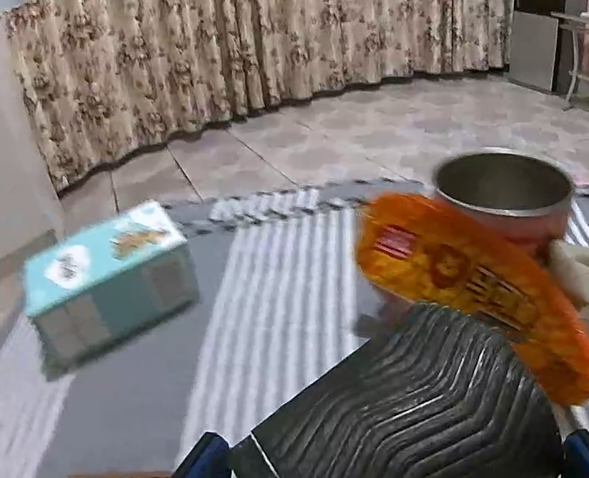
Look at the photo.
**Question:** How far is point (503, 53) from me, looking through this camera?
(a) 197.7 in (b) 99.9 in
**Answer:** b

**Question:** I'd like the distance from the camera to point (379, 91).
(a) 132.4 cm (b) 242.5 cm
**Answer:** b

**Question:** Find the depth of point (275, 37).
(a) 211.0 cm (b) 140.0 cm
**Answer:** a

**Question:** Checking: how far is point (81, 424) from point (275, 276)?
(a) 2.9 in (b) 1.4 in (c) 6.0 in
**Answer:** c

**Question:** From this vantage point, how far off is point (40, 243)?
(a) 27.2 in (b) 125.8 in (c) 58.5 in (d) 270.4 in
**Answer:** c

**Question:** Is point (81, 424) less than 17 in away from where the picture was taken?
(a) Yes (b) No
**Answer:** a

